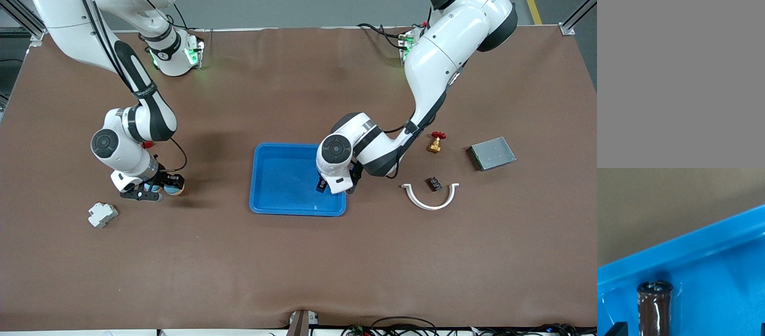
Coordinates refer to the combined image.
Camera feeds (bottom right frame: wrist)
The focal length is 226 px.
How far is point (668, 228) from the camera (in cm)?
19.2
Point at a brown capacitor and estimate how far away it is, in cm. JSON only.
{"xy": [654, 320], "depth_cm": 18.1}
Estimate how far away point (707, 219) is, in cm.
18.5
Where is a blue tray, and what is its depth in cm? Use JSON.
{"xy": [695, 233], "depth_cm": 15.5}
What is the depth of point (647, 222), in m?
0.195
